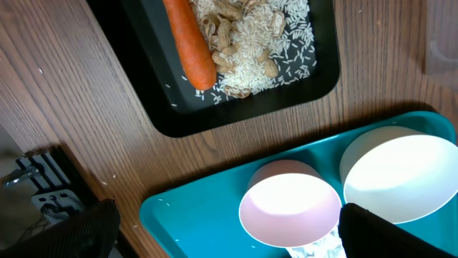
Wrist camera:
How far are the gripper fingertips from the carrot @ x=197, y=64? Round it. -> 6 inches
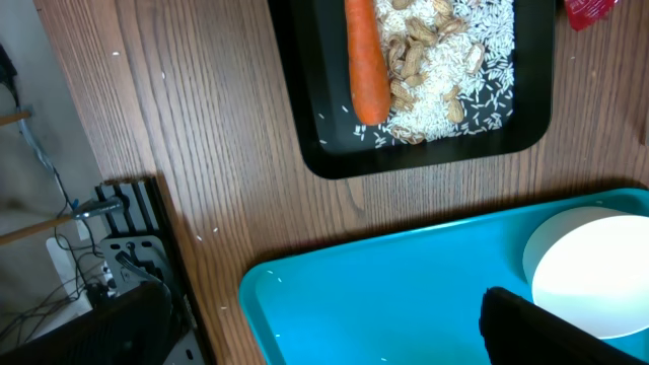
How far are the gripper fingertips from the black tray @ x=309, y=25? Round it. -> 9 inches
